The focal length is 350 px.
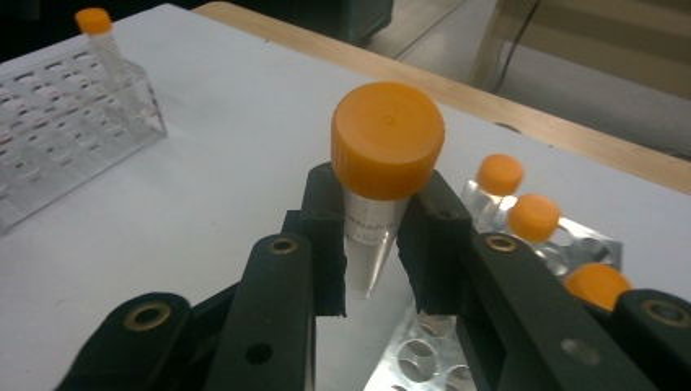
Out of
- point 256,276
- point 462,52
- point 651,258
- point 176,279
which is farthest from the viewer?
point 462,52

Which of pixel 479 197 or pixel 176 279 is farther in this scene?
pixel 176 279

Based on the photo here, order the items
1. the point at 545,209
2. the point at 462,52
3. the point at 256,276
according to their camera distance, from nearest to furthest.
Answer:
the point at 256,276
the point at 545,209
the point at 462,52

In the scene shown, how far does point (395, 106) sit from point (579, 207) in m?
0.334

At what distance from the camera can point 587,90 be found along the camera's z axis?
182.9 centimetres

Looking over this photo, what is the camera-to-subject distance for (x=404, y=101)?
0.260ft

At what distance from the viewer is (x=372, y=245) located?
102 millimetres

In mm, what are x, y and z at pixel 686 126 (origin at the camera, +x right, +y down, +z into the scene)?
(1629, -334, 1672)

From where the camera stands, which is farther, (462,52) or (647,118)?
(462,52)

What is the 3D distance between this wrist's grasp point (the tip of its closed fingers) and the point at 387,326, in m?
0.158

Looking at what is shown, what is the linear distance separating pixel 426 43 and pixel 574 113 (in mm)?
896

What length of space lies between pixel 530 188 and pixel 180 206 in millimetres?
327

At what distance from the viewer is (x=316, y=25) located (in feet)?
5.034

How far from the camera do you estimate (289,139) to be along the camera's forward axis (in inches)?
14.49

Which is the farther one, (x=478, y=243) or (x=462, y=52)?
(x=462, y=52)

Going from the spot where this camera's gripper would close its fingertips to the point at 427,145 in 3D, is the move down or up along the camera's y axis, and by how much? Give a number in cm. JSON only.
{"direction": "up", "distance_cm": 1.9}

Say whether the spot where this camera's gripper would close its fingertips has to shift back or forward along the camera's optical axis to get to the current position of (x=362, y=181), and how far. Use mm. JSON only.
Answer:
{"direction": "back", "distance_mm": 34}

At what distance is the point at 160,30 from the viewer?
50.2cm

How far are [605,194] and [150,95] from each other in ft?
1.462

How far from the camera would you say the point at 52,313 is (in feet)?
0.767

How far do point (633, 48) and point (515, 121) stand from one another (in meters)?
1.093

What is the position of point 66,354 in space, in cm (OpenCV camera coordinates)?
(-17.3, 9.8, 21.8)

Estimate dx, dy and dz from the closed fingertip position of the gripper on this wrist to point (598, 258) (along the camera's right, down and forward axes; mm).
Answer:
(143, 29, 97)

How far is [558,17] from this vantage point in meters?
1.217

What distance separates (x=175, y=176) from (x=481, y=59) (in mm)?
1506

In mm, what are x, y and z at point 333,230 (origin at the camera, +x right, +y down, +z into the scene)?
(-2, 8, 78)

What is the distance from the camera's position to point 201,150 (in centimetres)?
34.7
